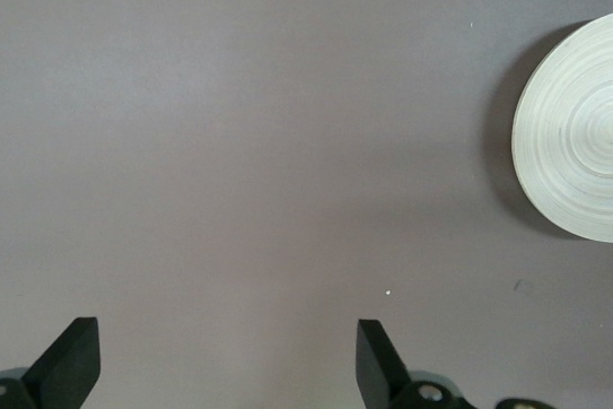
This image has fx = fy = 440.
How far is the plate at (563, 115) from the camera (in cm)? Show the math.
Actual size ≈ 24.1 cm
Opposite edges: (562, 42), (562, 227)
Size in pixels = 227 - 42 = 185 px
Depth = focal length * actual size / size in pixels = 440 * 24.1 / 185 = 57.3 cm
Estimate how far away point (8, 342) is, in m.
0.71
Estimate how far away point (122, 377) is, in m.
0.70
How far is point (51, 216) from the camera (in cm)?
66.5
